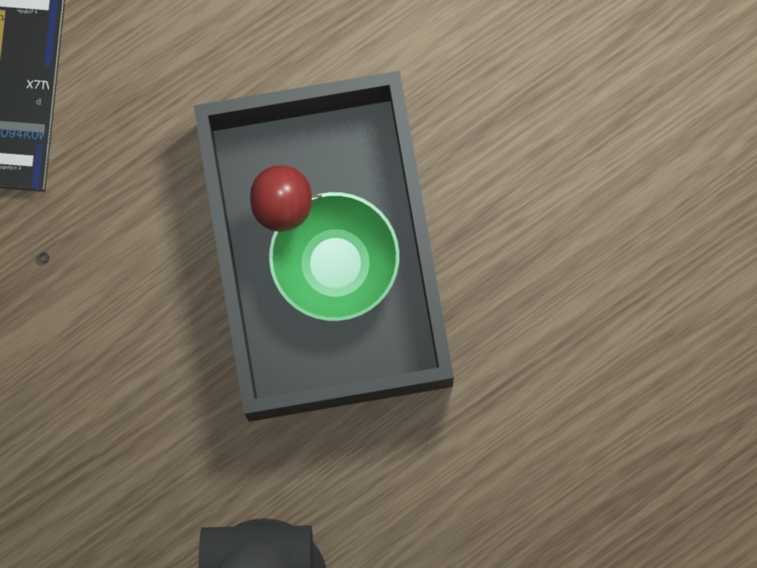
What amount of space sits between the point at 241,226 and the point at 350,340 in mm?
155

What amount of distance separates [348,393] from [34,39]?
47.6 cm

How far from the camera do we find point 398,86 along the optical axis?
2.58 metres

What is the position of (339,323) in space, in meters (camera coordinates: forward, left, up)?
(2.615, 0.038, -0.038)

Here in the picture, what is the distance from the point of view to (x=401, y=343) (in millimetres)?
2611

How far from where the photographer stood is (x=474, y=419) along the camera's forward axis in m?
2.60

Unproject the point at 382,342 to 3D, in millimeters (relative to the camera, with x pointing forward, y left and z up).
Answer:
(2611, -4, -57)

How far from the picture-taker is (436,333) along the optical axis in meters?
2.54

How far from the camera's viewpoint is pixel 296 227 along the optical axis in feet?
8.38

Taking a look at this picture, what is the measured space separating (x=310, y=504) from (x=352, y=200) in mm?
295

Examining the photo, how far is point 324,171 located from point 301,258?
0.09m

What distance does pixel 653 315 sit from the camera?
261.5 cm

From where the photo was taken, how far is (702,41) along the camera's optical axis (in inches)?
104.56

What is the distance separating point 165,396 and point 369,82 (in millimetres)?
361

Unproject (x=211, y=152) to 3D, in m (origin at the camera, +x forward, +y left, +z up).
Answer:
(2.569, 0.160, 0.125)

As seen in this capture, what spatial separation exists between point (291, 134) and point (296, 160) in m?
0.03

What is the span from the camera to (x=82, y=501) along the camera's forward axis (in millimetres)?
2595

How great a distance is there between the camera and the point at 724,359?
8.554 feet
